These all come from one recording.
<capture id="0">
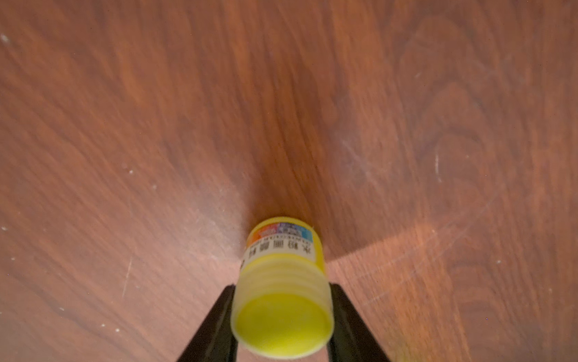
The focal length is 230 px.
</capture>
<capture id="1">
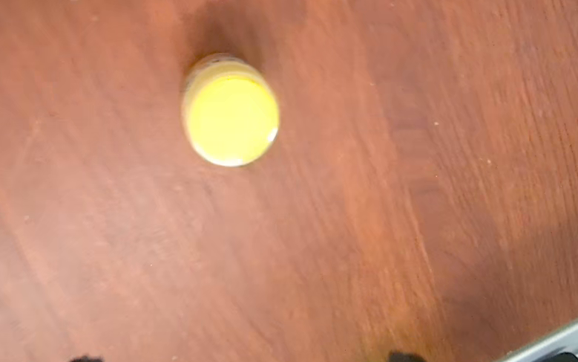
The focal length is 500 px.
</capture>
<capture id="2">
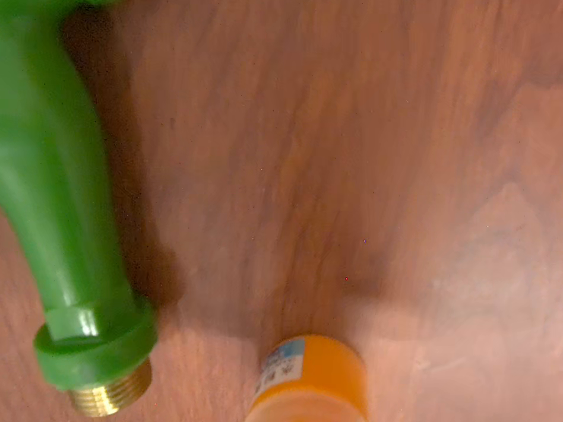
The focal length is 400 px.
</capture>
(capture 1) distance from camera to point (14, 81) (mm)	182
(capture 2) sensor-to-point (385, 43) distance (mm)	87
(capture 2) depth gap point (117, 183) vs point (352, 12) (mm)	23
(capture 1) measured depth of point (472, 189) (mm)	250
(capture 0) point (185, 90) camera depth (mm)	74
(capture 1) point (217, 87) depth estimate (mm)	165
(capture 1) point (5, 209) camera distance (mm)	199
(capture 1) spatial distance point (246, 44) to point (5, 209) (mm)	117
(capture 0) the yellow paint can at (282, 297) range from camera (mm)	70
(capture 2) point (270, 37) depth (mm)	91
